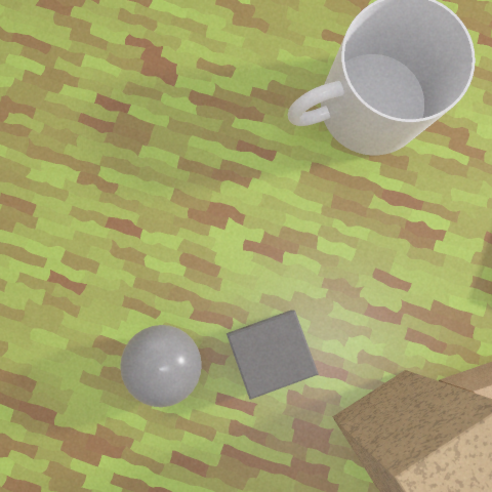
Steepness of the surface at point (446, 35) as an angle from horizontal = 89 degrees
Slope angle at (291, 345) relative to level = 0 degrees
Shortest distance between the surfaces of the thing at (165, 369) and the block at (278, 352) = 2.2 centimeters
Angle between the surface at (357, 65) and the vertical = 90 degrees
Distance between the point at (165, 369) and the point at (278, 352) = 8.1 centimeters
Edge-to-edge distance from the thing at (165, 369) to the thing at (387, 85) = 16.7 centimeters
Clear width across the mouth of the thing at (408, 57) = 8.2 centimeters
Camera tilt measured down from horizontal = 84 degrees
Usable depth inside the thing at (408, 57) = 8.6 centimeters
